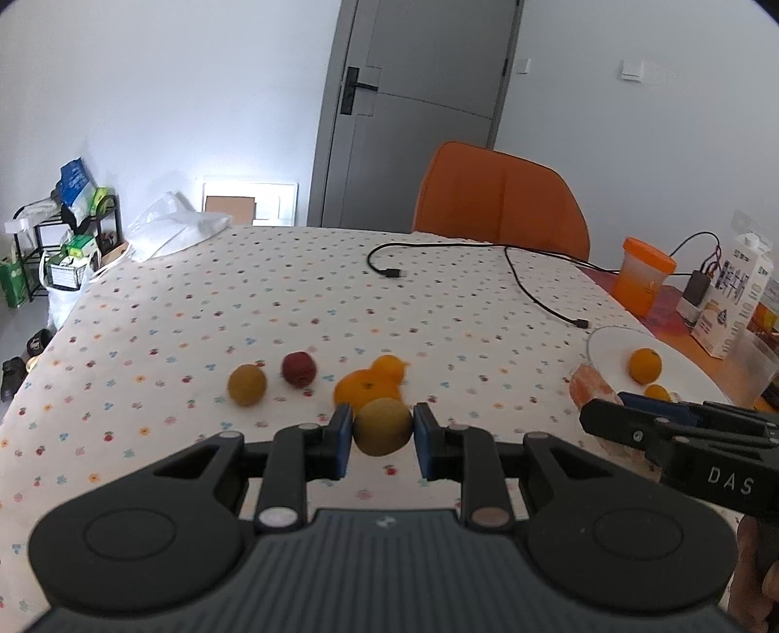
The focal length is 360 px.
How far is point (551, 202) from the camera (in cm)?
80.3
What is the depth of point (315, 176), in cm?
157.7
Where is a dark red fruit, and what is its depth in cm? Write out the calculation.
Location: (298, 368)
Edges: (290, 353), (307, 385)
Size in the image = √((307 - 290)² + (385 - 353)²) = 36 px
Real size ≈ 2.4 cm
Depth = focal length × real size / size in the image = 360 × 2.4 / 36 = 24.0 cm
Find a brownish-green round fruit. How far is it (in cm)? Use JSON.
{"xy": [247, 383], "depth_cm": 21.5}
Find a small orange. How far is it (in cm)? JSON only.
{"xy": [645, 365], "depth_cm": 29.7}
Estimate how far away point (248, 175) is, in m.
1.506
